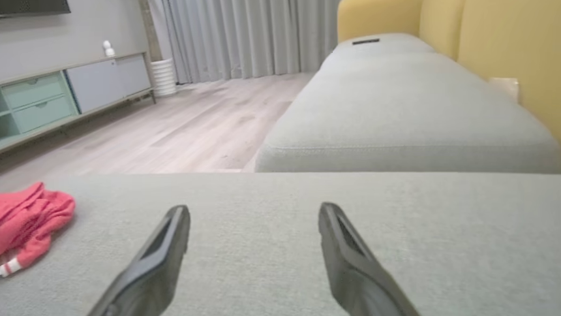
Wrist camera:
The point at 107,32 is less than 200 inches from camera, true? Yes
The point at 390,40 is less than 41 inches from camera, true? No
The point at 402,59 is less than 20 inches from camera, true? No
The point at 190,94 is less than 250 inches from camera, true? Yes
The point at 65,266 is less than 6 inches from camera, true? No
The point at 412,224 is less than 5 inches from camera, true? No
